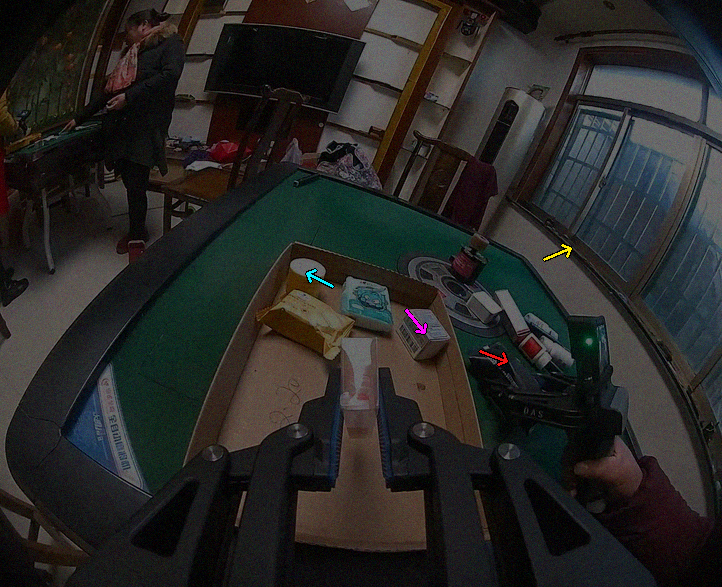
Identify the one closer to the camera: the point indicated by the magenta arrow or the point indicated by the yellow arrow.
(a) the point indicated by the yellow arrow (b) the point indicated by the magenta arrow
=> b
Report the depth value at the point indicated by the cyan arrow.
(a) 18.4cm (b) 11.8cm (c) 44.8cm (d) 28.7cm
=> d
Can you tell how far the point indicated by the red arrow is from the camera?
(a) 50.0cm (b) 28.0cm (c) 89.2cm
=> b
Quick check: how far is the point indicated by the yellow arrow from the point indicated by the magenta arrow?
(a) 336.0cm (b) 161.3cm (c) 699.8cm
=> b
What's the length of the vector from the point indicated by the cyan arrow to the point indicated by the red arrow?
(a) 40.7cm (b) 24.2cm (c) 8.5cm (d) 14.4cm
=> b
